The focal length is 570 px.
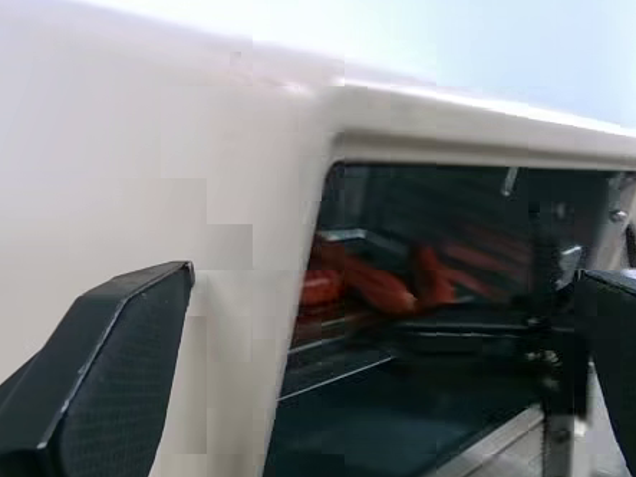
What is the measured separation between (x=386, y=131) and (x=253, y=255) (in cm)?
3.6

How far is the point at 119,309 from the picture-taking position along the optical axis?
74 millimetres

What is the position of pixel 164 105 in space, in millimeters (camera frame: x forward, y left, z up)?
(116, 31, 27)

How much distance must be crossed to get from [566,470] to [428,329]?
2.77 inches

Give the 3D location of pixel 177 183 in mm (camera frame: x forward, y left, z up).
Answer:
(116, 28, 11)

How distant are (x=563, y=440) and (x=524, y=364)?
1.26 inches

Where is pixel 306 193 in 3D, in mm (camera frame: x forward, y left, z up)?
(100, 2, 8)

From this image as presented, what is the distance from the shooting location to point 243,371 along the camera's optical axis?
11.0cm

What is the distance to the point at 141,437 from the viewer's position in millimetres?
79

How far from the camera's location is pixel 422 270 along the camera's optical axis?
0.335 m

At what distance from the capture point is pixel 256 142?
0.103 meters

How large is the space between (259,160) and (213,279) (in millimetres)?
26

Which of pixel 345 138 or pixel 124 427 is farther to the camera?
pixel 345 138

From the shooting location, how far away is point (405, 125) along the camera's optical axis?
0.115 m

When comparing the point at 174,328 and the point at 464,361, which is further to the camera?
the point at 464,361

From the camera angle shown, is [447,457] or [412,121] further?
[447,457]

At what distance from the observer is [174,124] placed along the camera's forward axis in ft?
0.375

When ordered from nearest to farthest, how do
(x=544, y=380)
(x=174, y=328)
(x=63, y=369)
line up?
(x=63, y=369) → (x=174, y=328) → (x=544, y=380)

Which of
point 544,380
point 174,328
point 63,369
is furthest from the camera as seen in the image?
point 544,380

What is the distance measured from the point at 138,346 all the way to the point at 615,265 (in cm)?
23.9

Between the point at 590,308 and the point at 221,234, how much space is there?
0.068m

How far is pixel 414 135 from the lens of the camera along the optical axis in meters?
0.117

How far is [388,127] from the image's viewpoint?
112 mm
